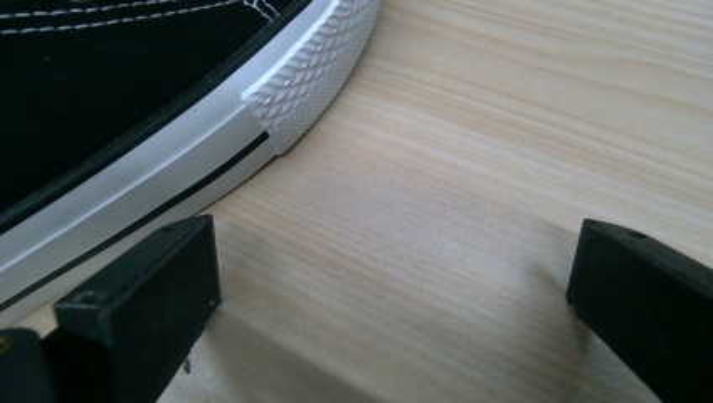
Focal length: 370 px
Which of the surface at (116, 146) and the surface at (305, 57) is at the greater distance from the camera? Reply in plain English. The surface at (305, 57).
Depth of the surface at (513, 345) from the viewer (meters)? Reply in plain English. It's 0.094 m away.
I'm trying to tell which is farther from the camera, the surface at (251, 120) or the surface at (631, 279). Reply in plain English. The more distant is the surface at (251, 120).
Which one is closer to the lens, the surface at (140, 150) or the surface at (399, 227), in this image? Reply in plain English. The nearer one is the surface at (140, 150).
